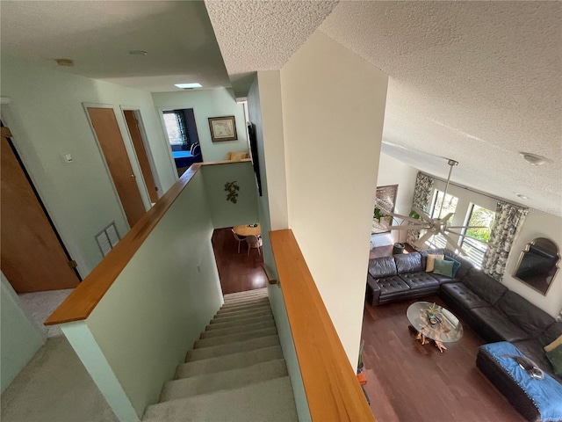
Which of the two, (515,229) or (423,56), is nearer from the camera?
(423,56)

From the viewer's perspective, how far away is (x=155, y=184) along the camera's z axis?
499cm

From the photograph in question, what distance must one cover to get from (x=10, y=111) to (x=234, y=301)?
3.69 meters

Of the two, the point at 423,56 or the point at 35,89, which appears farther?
the point at 35,89

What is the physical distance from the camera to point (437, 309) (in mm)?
4660

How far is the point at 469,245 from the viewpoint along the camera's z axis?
594 cm

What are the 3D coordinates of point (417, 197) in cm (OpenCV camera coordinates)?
(412, -41, 736)

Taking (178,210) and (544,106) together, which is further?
(178,210)

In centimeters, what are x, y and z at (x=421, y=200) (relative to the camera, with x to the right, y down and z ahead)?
(416, -32, 719)

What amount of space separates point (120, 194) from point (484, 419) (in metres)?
5.96

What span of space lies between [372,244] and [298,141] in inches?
257

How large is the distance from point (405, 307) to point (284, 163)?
493 cm

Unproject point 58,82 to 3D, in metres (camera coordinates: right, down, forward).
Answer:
(-2.23, -1.29, 2.45)

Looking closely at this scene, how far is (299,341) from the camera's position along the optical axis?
0.92 m

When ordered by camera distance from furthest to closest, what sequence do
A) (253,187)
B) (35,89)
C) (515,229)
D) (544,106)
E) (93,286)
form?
(515,229) > (253,187) > (35,89) > (93,286) > (544,106)

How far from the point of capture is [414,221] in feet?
11.6

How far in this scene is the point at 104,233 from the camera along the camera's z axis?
2928 mm

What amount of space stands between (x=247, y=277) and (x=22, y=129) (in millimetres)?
4224

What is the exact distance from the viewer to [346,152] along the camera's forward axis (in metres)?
1.75

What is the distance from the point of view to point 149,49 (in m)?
1.93

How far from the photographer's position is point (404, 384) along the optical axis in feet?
12.2

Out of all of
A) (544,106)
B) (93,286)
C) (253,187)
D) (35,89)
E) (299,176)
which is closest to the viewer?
(544,106)

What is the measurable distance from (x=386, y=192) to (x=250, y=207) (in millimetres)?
5037
